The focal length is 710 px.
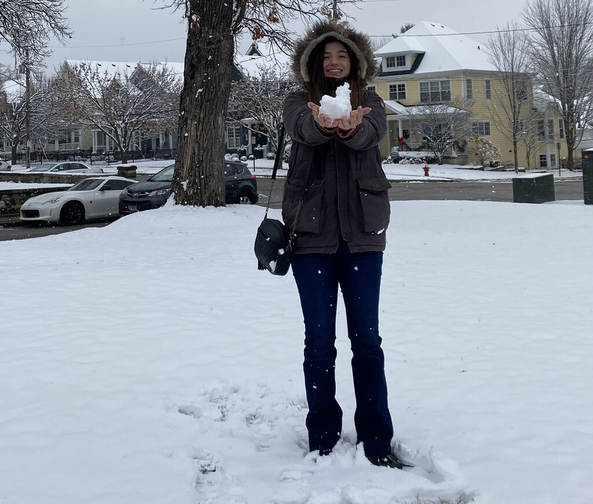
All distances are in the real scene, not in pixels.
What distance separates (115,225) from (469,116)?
39.8 metres

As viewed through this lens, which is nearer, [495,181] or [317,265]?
[317,265]

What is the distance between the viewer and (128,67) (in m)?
63.8

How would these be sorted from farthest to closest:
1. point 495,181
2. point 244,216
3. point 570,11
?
point 570,11 > point 495,181 > point 244,216

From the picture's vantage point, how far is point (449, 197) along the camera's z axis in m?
23.4

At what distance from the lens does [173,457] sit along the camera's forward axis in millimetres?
3359

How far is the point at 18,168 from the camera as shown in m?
51.1

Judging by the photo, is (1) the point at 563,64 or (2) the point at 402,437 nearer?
(2) the point at 402,437

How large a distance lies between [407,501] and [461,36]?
5675 cm

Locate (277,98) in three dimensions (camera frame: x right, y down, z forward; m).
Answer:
(-1.17, -9.56, 44.53)

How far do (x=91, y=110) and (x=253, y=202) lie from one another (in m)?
34.3

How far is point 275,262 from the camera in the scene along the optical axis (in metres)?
3.28

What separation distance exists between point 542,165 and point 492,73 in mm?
8747

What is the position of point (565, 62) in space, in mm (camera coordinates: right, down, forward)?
(17036, -11993, 45250)

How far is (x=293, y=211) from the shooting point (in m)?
3.29

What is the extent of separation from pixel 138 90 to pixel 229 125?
23.2 feet

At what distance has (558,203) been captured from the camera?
18.8 meters

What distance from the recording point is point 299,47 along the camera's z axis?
336cm

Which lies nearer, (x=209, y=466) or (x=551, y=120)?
(x=209, y=466)

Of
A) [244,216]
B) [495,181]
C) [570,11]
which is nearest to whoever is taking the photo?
[244,216]

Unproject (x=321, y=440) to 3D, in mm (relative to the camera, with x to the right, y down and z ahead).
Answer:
(116, 889, 3363)

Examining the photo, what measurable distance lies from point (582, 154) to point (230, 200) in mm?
8858

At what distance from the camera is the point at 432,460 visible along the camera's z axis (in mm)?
3221
